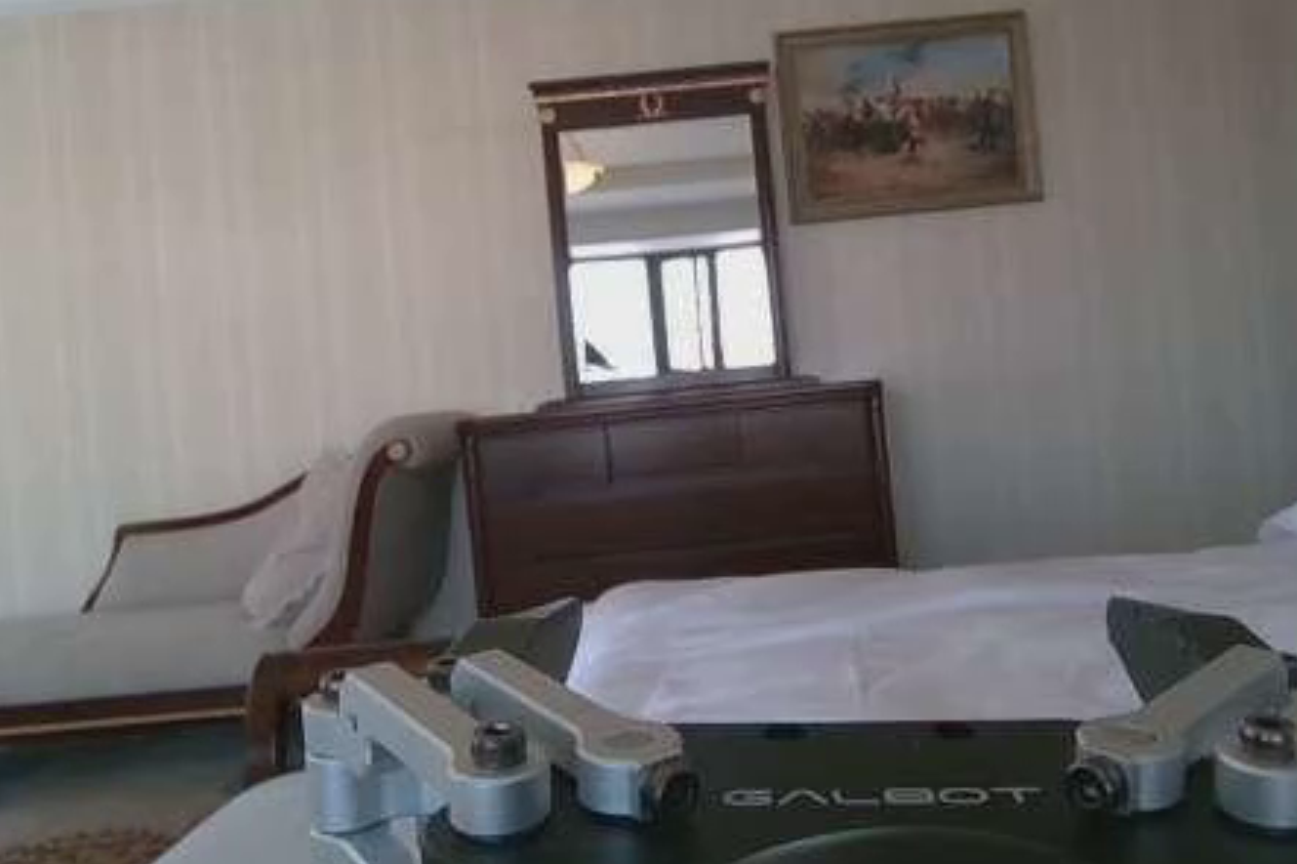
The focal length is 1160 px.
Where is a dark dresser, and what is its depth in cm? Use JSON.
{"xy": [724, 481], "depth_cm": 315.7}
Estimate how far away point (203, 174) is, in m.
3.608
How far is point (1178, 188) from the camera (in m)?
3.706
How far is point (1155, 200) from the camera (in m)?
3.704
